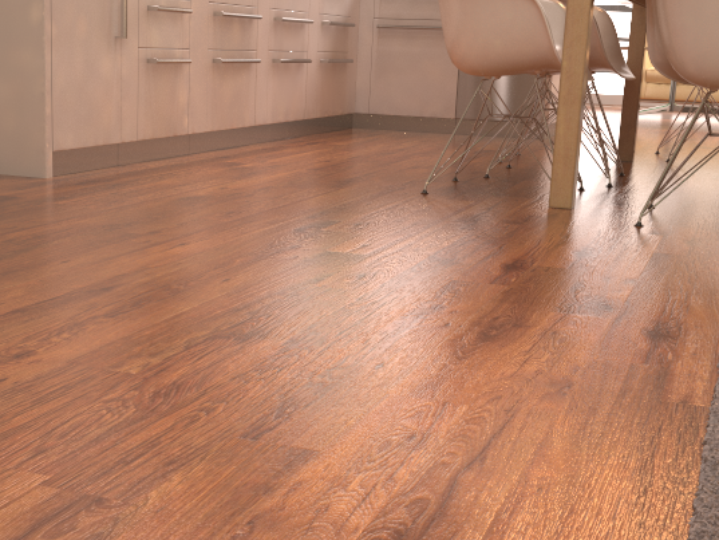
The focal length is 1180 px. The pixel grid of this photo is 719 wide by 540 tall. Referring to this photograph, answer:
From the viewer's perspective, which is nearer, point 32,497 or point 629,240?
point 32,497

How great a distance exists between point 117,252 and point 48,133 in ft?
5.04

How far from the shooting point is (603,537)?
1260 mm

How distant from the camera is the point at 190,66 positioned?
5189 millimetres

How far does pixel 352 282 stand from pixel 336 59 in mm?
4486

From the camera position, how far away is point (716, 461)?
1.46 meters

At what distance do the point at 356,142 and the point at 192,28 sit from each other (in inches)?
55.8

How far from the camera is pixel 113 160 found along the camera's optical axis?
4645 mm

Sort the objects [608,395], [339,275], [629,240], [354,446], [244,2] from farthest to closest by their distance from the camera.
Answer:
[244,2] → [629,240] → [339,275] → [608,395] → [354,446]

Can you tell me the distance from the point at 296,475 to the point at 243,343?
0.63 m

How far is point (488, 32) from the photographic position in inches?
160

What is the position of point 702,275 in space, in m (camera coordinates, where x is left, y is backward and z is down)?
(-0.81, -2.86, 0.02)

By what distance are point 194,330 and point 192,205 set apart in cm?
162

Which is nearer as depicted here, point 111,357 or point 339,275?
point 111,357

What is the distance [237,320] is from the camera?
216cm

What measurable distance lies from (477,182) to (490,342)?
8.53 feet

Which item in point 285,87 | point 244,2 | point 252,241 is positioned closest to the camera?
point 252,241

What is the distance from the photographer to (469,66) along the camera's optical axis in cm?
419

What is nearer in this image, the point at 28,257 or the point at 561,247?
the point at 28,257

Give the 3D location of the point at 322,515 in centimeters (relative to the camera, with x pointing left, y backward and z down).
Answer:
(4, -127, 27)

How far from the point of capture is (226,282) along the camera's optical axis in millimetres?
2504

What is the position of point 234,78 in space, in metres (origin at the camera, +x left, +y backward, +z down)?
(0.60, -5.65, -0.91)

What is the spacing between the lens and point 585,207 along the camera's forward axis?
4046mm
